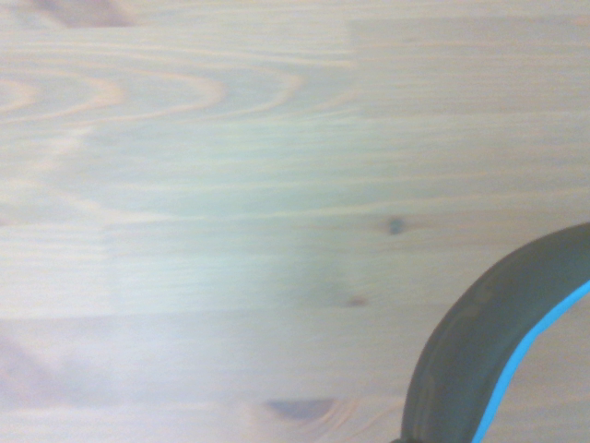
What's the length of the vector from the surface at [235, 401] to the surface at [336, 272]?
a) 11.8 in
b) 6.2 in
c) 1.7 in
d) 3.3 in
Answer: d)
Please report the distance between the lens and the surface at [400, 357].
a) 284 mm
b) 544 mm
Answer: a)
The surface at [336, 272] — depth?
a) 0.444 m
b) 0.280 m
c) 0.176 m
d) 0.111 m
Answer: b)
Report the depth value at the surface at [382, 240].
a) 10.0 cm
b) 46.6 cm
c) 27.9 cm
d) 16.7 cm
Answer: c)
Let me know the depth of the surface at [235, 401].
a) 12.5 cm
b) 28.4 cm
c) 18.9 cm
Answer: b)
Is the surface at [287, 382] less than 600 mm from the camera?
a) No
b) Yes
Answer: b)
